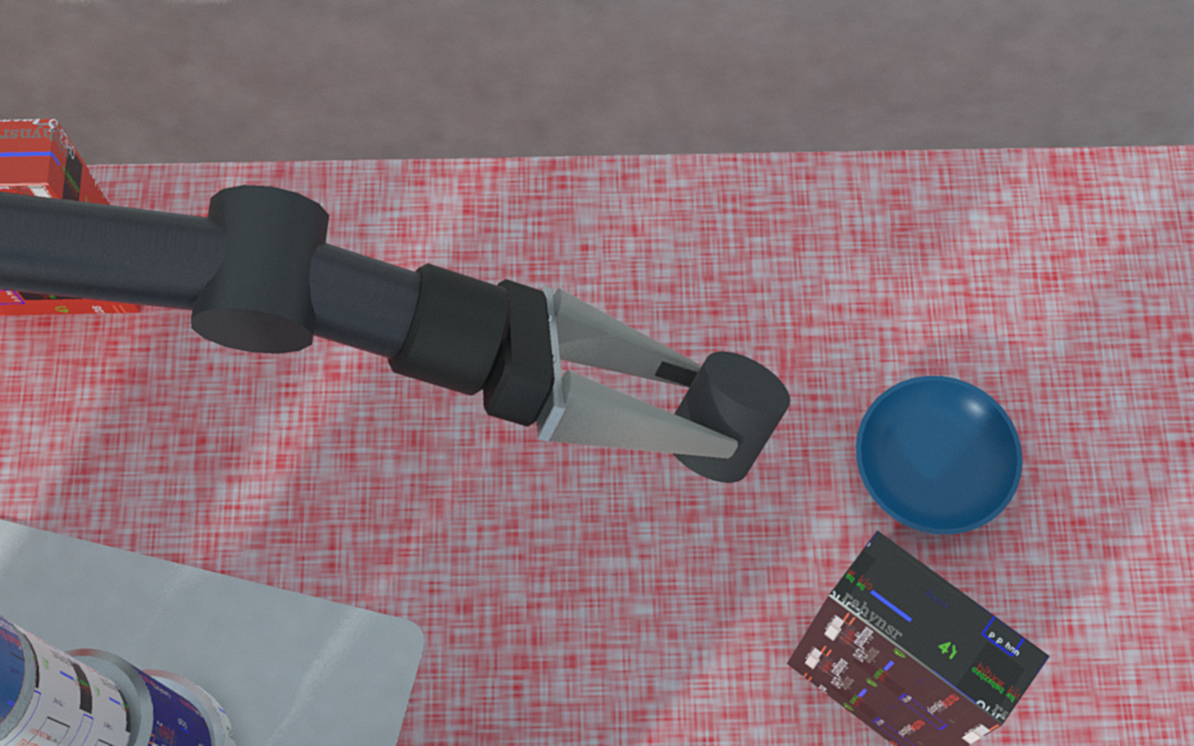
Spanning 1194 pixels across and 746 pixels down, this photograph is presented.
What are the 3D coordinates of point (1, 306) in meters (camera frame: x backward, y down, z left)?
(-0.927, -0.039, 0.344)

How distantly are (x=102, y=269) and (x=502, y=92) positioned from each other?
1.930ft

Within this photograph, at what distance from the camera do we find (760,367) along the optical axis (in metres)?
0.82

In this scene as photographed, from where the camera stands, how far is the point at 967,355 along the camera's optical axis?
0.93m

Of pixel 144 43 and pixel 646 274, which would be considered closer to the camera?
pixel 646 274

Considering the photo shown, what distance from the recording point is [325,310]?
731 millimetres

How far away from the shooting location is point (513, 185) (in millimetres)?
969

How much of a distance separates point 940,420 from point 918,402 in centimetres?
1.6

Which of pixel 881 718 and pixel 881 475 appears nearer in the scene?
pixel 881 718

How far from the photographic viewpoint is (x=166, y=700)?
741 mm

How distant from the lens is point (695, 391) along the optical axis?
2.614 feet

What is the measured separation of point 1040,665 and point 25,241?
1.559 ft

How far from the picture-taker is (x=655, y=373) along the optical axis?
2.701 feet

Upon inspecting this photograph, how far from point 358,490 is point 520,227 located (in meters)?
0.19

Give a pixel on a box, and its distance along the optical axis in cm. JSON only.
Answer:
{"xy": [914, 653], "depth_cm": 69.6}

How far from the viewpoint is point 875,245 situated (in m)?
0.95

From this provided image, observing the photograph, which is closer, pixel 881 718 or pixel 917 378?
pixel 881 718

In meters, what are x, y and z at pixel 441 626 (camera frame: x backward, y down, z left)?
(-0.877, 0.138, 0.085)
